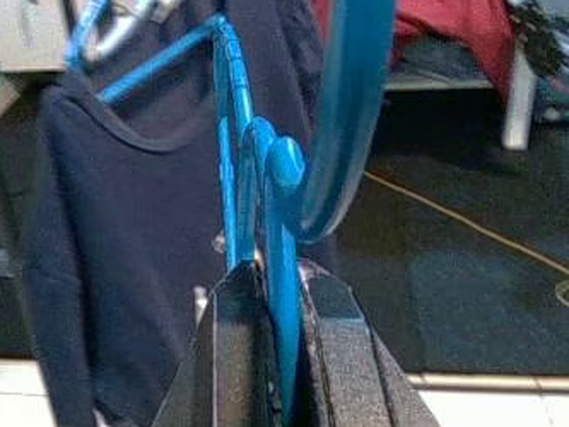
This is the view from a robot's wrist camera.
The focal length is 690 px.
### Please report the distance between the lens and the surface at (99, 21).
38.9 cm.

### What's nearer the camera in this picture, the surface at (540, 374) or the surface at (46, 207)?
The surface at (46, 207).

### From where this photo was taken, how far away is the surface at (219, 395)?
7.3 cm.

